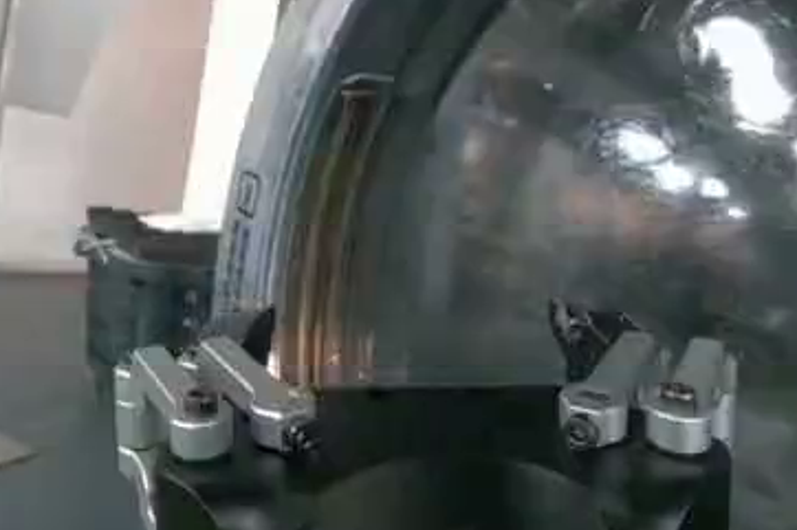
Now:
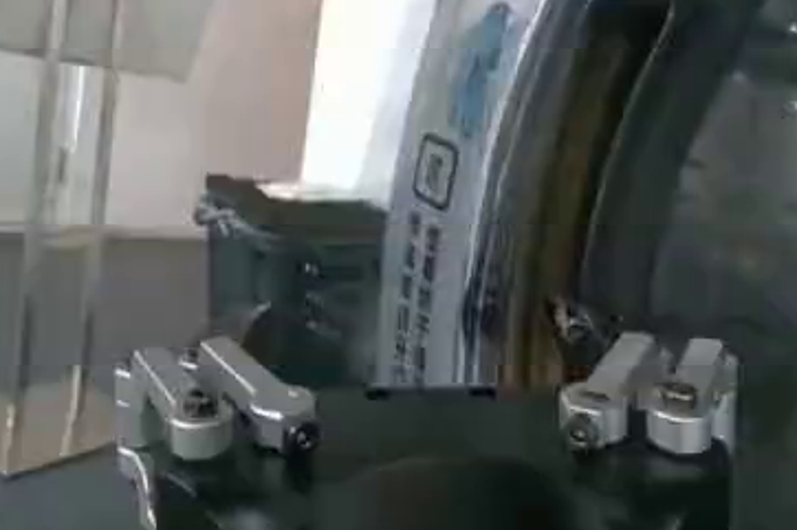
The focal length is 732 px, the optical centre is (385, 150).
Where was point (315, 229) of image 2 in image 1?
[194, 259]
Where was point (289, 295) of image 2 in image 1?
[168, 322]
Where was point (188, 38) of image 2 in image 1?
[74, 74]
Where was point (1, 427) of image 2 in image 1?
out of view
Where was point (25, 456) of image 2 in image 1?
out of view
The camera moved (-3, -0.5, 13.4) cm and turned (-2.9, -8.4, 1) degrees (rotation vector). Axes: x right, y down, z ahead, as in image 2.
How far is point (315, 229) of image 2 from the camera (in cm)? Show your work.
Match in image 1: (194, 259)
Lens distortion: small
With the camera's turn undone = (194, 259) rotated by (2.9, 8.4, -1) degrees = (308, 221)
Disparity in y = 221 - 229 = -8 px, too small to triangulate
Depth ≈ 156.8 cm
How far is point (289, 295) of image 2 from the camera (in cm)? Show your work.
Match in image 1: (168, 322)
Lens distortion: small
With the camera's turn undone = (168, 322) rotated by (2.9, 8.4, -1) degrees = (285, 281)
Disparity in y = 281 - 295 = -14 px
Pixels from centre = 281 - 150 = 131 px
Depth = (focal length * move down - pixels from centre * move ahead) / disparity = (732 * (-0.5) - 131 * 13.4) / (-14) = (-366 - 1755.4) / (-14) = -2121.4 / (-14) = 151.5 cm
